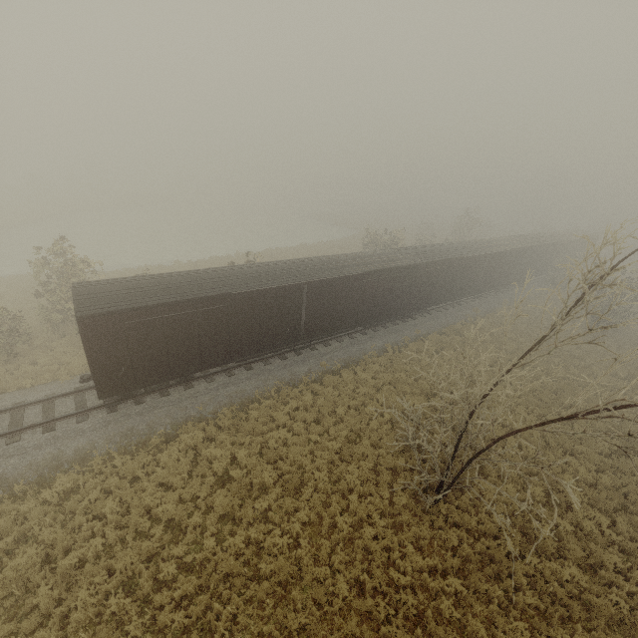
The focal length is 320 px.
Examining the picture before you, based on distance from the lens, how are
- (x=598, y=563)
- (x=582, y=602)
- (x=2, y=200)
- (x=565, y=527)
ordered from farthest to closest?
1. (x=2, y=200)
2. (x=565, y=527)
3. (x=598, y=563)
4. (x=582, y=602)

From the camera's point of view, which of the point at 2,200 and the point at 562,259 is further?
the point at 2,200

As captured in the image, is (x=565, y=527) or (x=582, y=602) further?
(x=565, y=527)

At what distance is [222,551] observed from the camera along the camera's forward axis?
9.70 m

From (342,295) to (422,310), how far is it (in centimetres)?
924

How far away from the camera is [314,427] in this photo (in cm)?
1419

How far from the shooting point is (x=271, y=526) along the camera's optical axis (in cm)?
1006

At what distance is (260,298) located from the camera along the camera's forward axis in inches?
582

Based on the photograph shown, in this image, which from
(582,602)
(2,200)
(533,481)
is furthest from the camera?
(2,200)

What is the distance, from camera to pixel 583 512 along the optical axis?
11.8 metres

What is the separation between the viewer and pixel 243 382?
52.9 ft

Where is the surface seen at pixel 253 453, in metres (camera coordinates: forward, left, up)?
(12.84, 2.63, -5.40)

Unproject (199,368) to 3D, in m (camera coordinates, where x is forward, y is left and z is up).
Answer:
(14.45, 5.39, -2.23)

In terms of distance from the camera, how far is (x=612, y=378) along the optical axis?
19906 millimetres

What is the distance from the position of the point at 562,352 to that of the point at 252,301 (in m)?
21.4

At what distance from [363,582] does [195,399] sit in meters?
9.71

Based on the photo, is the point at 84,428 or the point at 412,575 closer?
the point at 412,575

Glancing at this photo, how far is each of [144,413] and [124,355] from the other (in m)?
2.99

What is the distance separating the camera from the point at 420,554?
10094 millimetres

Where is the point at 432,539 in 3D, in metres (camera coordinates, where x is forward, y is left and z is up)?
(10.53, -3.74, -7.29)

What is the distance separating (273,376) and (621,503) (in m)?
15.3
